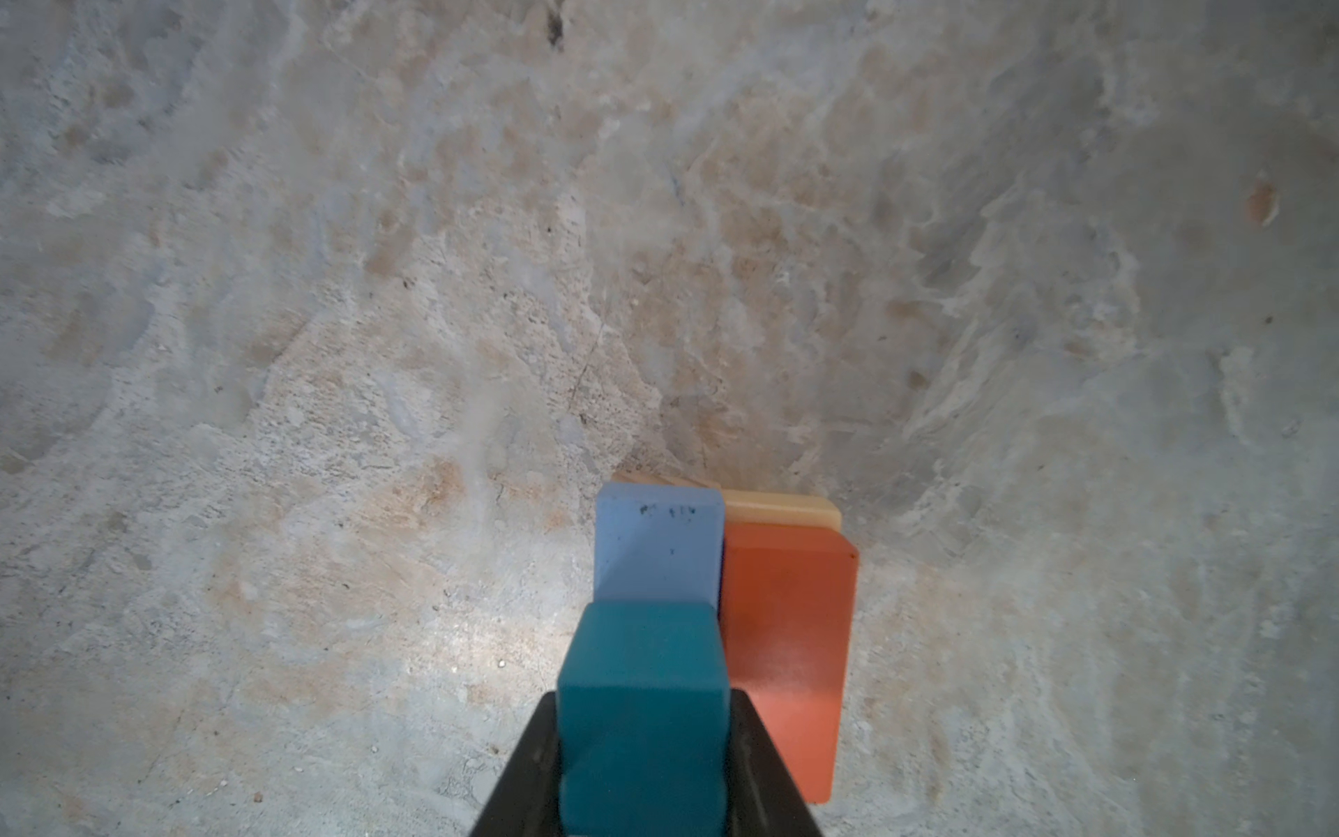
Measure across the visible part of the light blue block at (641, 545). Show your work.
Physical size ≈ 2.8 cm
Opposite edges: (595, 543), (721, 551)
Apparent size = √((721 - 595)² + (551 - 543)²) = 126 px
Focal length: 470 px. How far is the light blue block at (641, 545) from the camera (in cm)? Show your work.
Distance = focal length · physical size / apparent size = 470 · 2.8 / 126 = 10.4 cm
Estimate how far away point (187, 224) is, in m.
0.13
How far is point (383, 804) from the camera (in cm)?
15.6
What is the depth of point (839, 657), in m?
0.11
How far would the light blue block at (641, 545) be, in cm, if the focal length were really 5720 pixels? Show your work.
Distance = focal length · physical size / apparent size = 5720 · 2.8 / 126 = 127.1 cm
